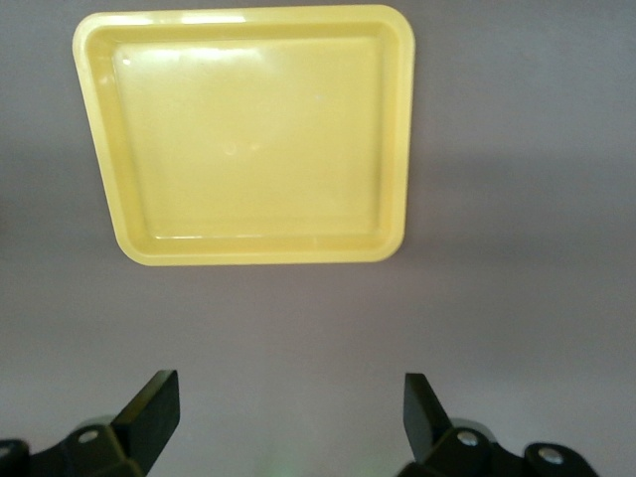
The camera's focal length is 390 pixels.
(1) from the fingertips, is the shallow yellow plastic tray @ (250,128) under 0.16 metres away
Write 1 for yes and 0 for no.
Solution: 0
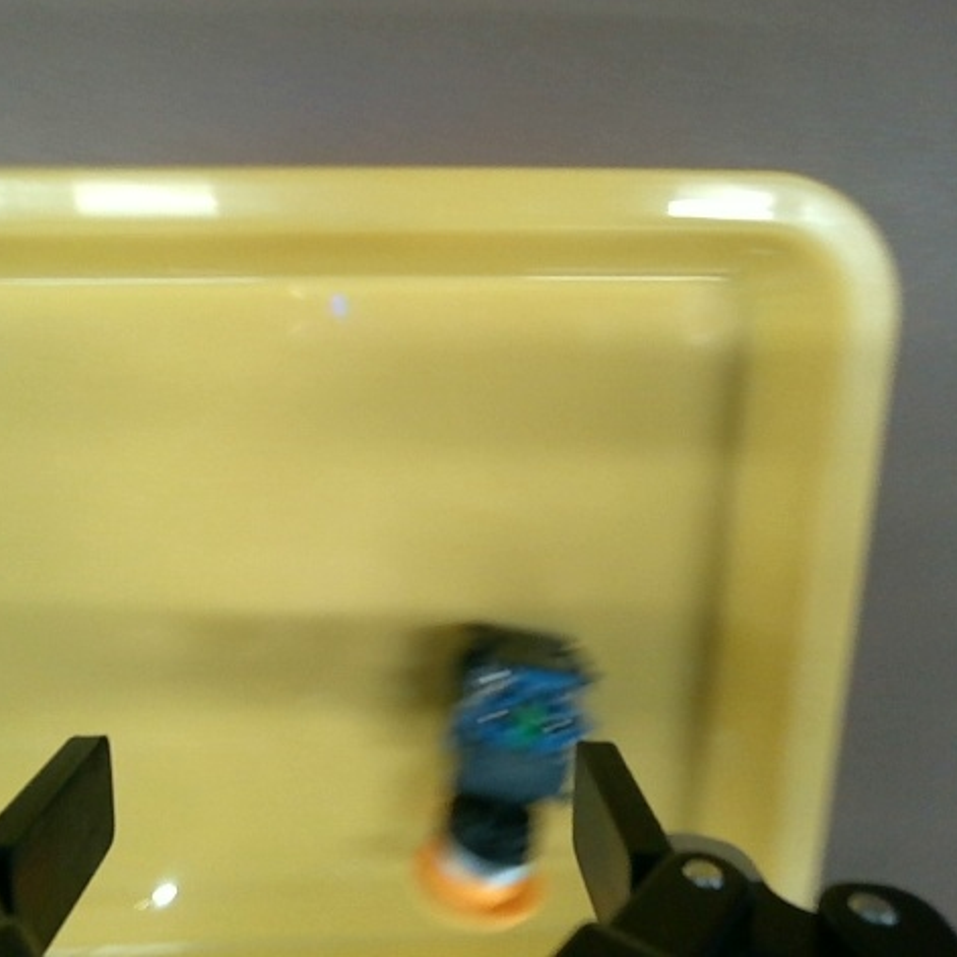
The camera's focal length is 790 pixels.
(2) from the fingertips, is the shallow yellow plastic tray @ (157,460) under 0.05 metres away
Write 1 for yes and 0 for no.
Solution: 0
